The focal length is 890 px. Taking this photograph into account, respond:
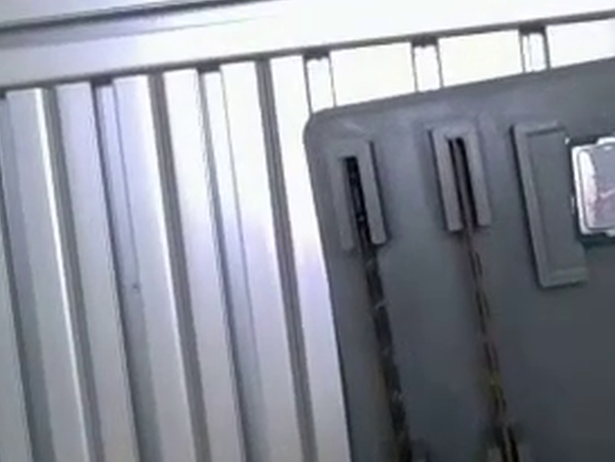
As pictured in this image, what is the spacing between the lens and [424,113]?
1.021ft

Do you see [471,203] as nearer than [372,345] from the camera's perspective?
Yes

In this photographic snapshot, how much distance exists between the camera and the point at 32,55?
0.335 meters

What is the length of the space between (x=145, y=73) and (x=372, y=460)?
164mm

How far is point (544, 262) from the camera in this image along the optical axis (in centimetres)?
30.1

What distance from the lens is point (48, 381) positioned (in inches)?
13.38

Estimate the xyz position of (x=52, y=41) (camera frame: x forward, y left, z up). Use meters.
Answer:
(0.337, 0.093, 0.070)

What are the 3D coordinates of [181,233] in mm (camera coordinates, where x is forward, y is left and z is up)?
(332, 45, -1)

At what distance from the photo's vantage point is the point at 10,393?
341mm

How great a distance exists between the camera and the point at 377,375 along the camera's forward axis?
32.1 centimetres

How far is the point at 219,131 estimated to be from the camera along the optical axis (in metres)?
0.330

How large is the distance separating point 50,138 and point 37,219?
0.099 feet

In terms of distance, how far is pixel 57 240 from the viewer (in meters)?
0.337

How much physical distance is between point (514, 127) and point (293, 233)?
8.8 centimetres

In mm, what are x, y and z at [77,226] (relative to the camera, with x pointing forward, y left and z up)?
(336, 84, 2)

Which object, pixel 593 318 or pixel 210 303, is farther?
pixel 210 303

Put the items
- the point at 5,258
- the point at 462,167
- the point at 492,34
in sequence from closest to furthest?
the point at 462,167 → the point at 492,34 → the point at 5,258

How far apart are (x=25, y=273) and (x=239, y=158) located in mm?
91

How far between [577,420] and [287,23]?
17.7 cm

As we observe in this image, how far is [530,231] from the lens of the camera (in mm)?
303

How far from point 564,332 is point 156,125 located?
0.165 metres

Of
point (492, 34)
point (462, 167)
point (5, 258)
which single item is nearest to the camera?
point (462, 167)
